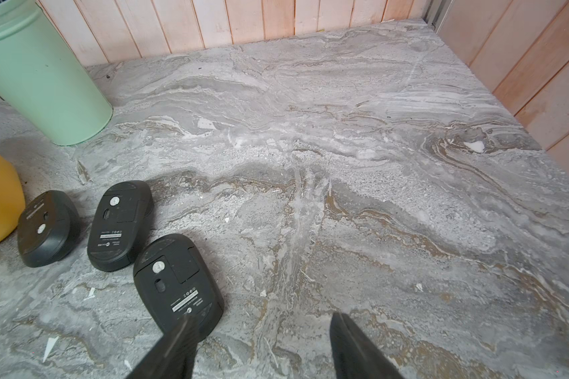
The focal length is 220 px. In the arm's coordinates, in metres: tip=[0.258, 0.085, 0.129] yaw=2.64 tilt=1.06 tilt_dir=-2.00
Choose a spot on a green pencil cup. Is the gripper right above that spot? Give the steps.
Green pencil cup: at (14, 52)
Where the gripper would land: (284, 342)
Error right in the picture: about -0.294 m
Error up in the picture: about 0.261 m
Picture right, in the arm's axes = (cos(yaw), sin(yaw)) = (cos(2.64), sin(2.64)) = (-0.877, 0.481)
Picture up, in the arm's axes = (-sin(yaw), cos(yaw)) = (-0.481, -0.877)
Move = error right * picture right + error up * picture up = -0.294 * (-0.877, 0.481) + 0.261 * (-0.481, -0.877) = (0.132, -0.370) m
New position = tip + move = (0.258, 0.085) + (0.132, -0.370) = (0.390, -0.285) m
Length of the move = sqrt(0.132^2 + (-0.370)^2) = 0.393 m
Lined up (within 0.02 m)? 0.393 >= 0.02, so no
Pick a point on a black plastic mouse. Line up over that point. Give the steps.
Black plastic mouse: at (177, 287)
Where the gripper would land: (284, 342)
Error right in the picture: about -0.091 m
Error up in the picture: about 0.038 m
Picture right, in the arm's axes = (cos(yaw), sin(yaw)) = (cos(2.64), sin(2.64)) = (-0.877, 0.481)
Picture up, in the arm's axes = (-sin(yaw), cos(yaw)) = (-0.481, -0.877)
Move = error right * picture right + error up * picture up = -0.091 * (-0.877, 0.481) + 0.038 * (-0.481, -0.877) = (0.062, -0.077) m
New position = tip + move = (0.258, 0.085) + (0.062, -0.077) = (0.320, 0.008) m
Length of the move = sqrt(0.062^2 + (-0.077)^2) = 0.099 m
Lined up before the move (within 0.02 m)? 0.099 >= 0.02, so no
